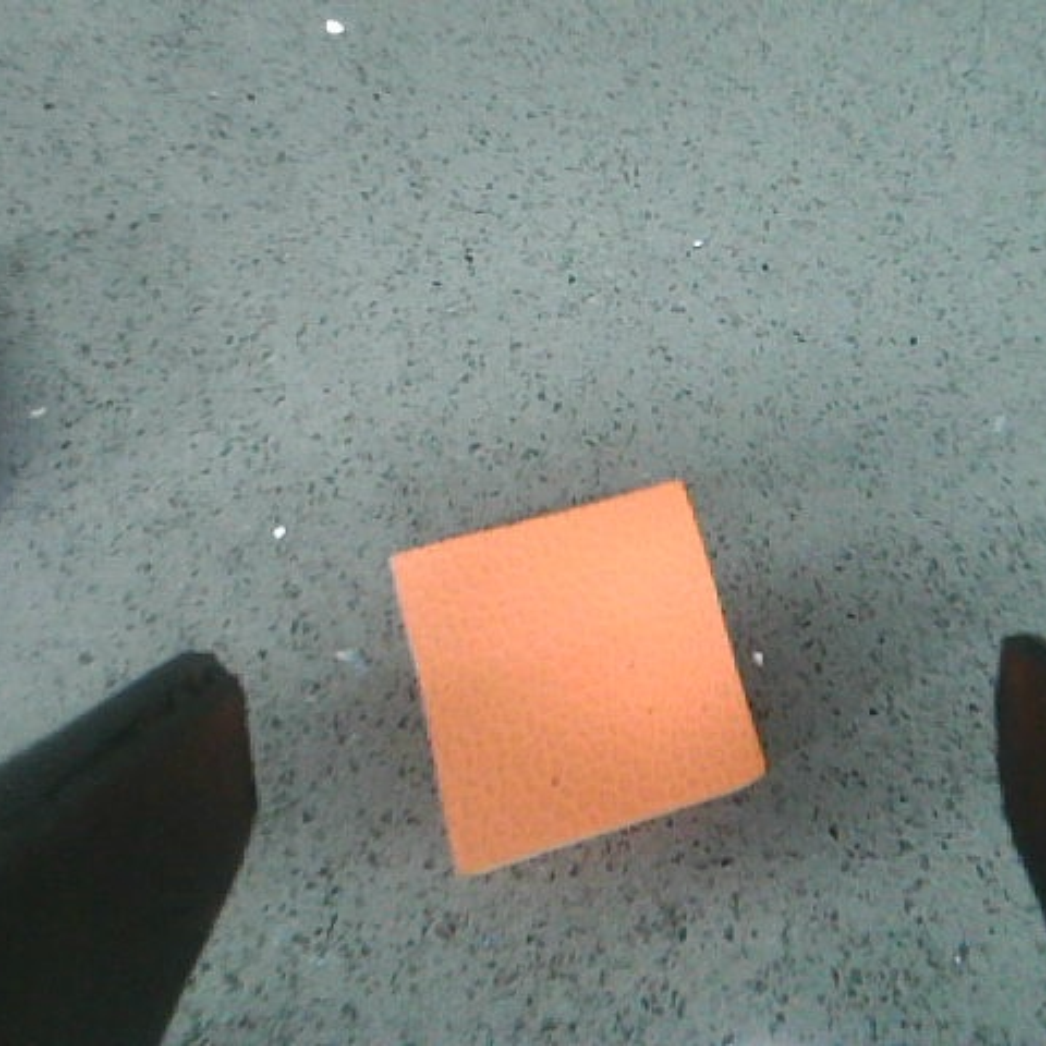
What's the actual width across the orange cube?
5.7 cm.

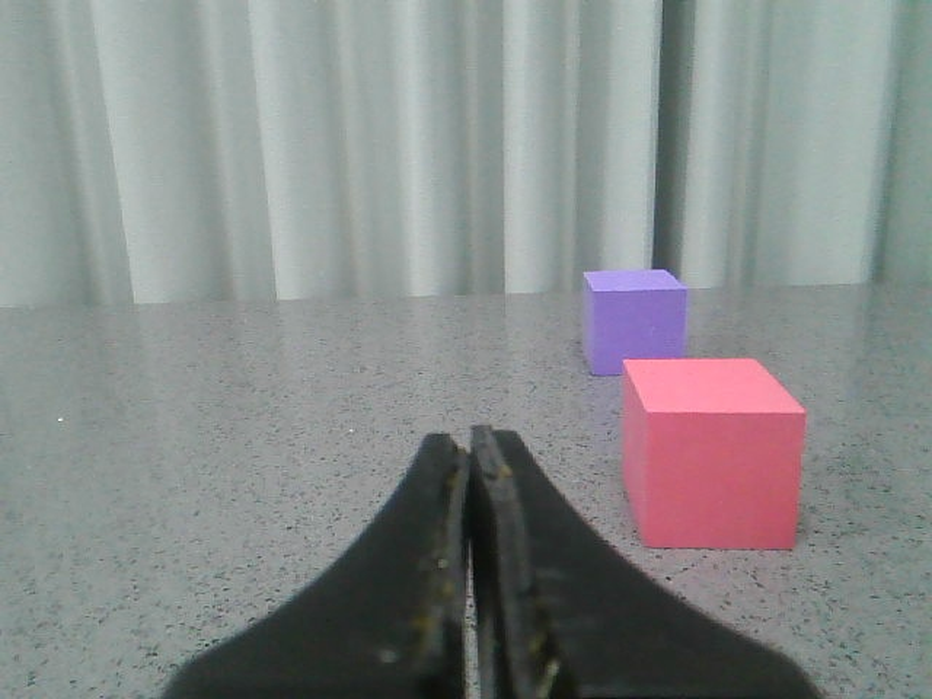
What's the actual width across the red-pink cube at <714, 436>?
7.4 cm.

